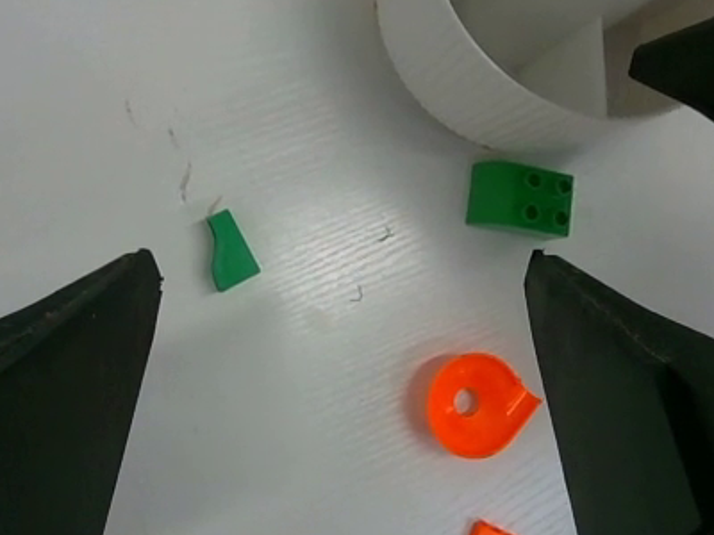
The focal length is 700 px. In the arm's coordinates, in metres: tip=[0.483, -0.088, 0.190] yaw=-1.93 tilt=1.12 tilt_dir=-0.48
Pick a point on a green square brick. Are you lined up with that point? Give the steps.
Green square brick: at (525, 200)
Where the gripper would land if it went straight down: (260, 313)
Error right in the image ≈ 0.125 m
Error up in the image ≈ 0.054 m
Image right, in the arm's axes = (cos(yaw), sin(yaw)) = (cos(-1.93), sin(-1.93)) = (-0.352, -0.936)
Image up, in the arm's axes = (-sin(yaw), cos(yaw)) = (0.936, -0.352)
Move = error right × image right + error up × image up = 0.125 × (-0.352, -0.936) + 0.054 × (0.936, -0.352) = (0.007, -0.136) m
New position = tip + move = (0.483, -0.088) + (0.007, -0.136) = (0.490, -0.224) m
Length of the move = √(0.007² + (-0.136)²) = 0.136 m
Lined up (within 0.02 m)? 0.136 ≥ 0.02, so no
